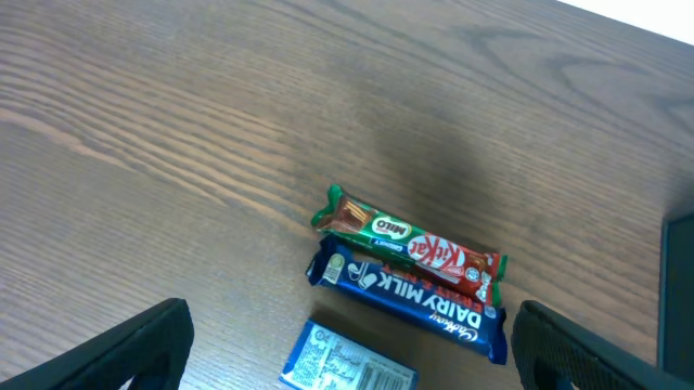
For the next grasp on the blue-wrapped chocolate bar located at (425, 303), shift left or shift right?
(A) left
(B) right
B
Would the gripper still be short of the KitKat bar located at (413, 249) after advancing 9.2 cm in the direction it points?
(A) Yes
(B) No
A
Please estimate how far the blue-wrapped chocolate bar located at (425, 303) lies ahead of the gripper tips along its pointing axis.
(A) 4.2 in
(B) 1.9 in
A
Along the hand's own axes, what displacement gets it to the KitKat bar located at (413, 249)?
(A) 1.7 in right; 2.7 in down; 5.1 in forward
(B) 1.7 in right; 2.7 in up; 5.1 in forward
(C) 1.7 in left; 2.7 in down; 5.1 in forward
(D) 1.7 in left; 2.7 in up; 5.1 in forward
A
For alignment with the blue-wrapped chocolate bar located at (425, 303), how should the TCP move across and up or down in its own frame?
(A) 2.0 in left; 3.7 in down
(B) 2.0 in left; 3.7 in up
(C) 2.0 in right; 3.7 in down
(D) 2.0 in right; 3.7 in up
C
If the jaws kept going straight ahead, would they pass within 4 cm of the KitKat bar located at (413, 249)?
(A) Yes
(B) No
B
